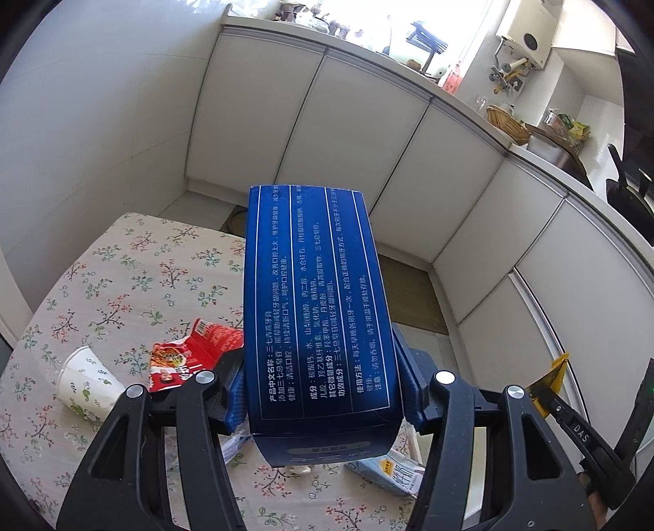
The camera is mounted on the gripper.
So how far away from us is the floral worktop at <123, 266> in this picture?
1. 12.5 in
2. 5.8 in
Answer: 1.
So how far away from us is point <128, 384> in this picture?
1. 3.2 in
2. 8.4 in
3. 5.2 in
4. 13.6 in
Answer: 2.
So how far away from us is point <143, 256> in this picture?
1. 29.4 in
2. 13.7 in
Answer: 2.
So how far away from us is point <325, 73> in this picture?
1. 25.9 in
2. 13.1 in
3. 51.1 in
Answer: 1.
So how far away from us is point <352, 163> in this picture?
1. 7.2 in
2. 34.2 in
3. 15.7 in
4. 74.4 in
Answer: 2.
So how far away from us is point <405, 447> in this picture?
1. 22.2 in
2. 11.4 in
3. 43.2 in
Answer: 2.
